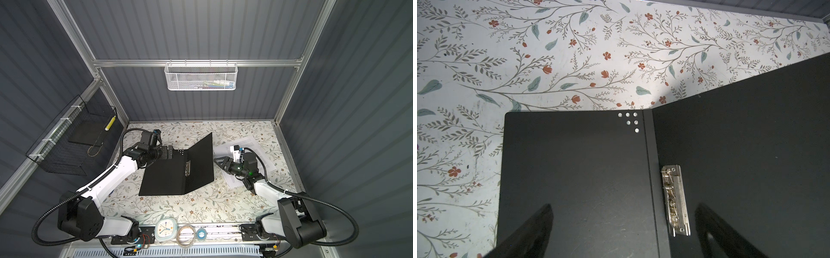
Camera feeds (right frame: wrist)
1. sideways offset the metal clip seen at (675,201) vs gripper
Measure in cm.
right 8.7 centimeters
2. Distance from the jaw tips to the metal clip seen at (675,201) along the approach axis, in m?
0.101 meters
